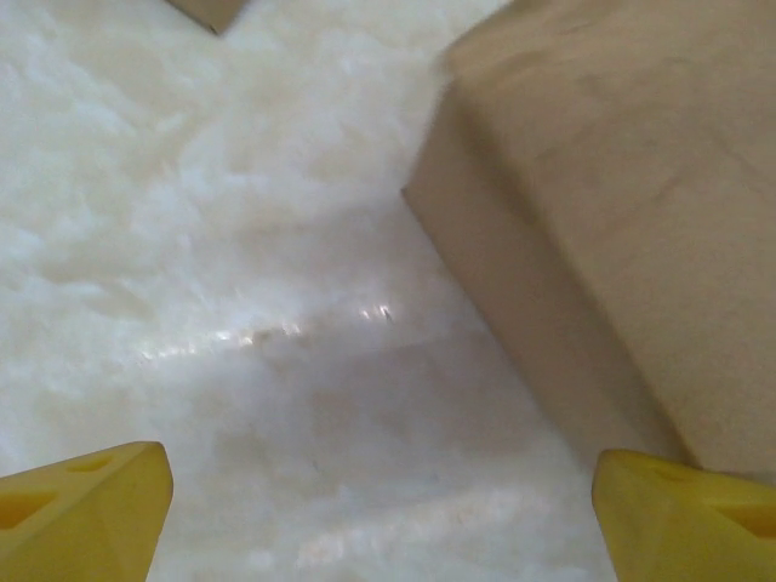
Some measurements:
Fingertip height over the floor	14 centimetres
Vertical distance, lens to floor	23 centimetres
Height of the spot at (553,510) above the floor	0 centimetres
